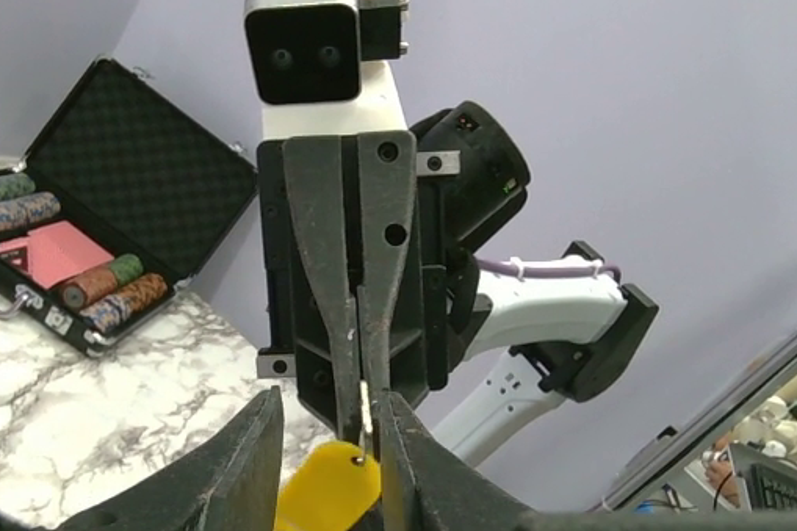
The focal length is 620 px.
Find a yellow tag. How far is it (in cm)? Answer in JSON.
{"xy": [329, 494], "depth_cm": 16.6}
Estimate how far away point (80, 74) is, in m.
0.956
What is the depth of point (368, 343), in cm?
18.8
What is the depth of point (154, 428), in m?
0.711
